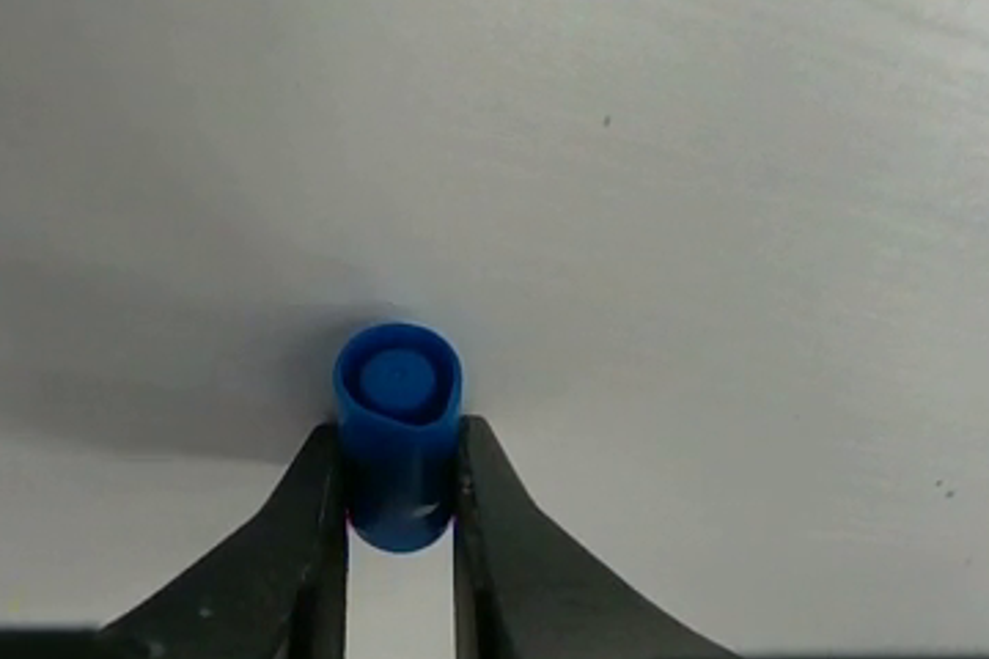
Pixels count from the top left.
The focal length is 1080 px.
The camera is separated from the dark blue cap by 0.129 meters.
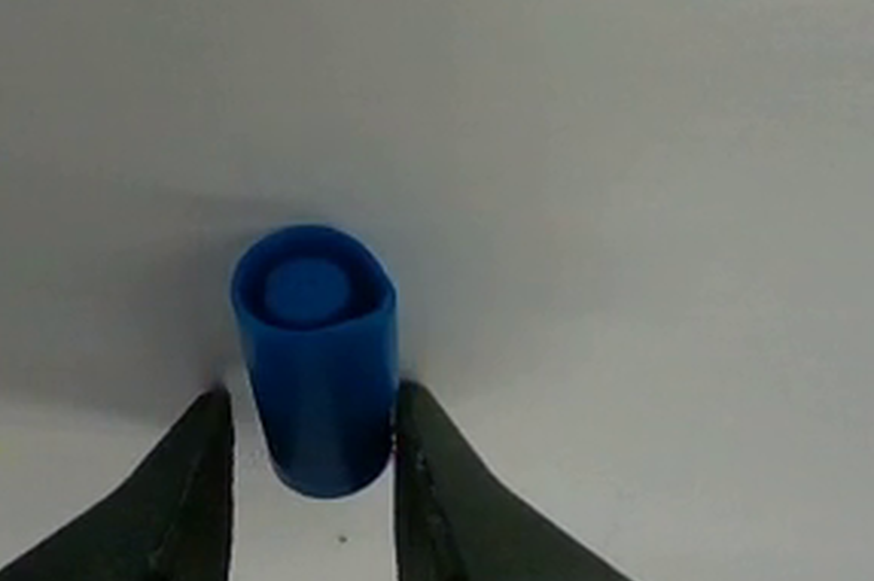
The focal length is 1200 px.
The camera is separated from the dark blue cap by 0.122 meters.
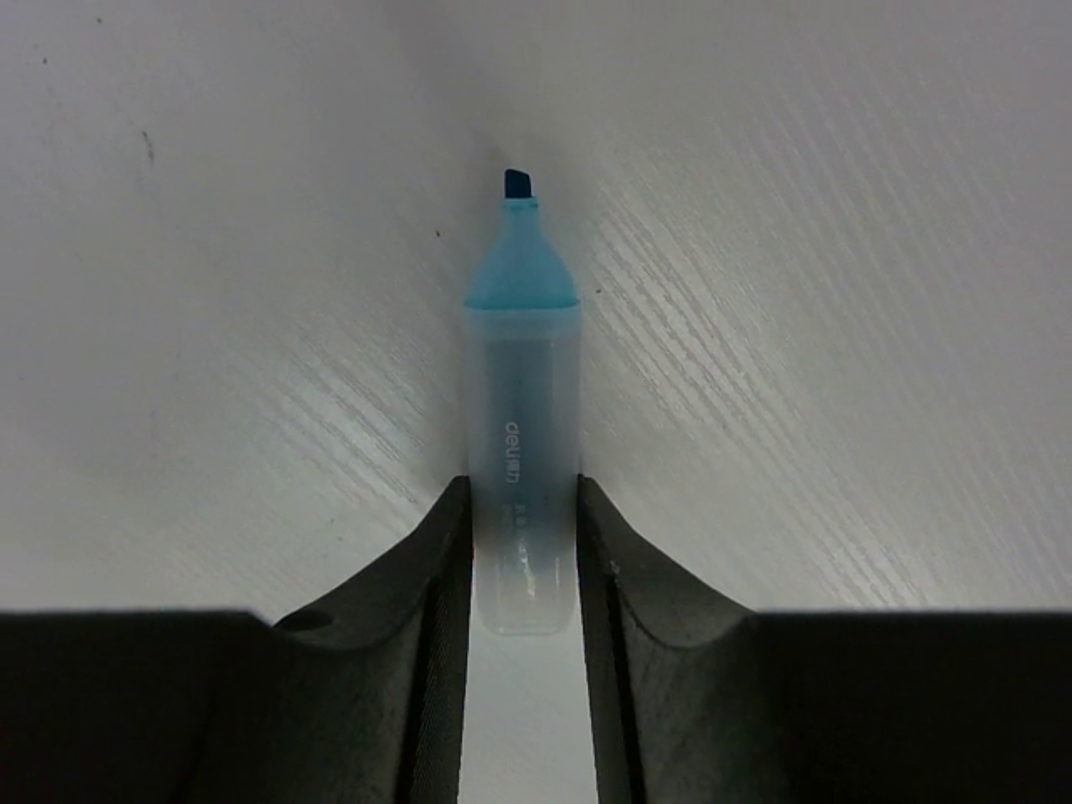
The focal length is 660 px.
The camera is separated from the light blue pen by 0.125 meters.
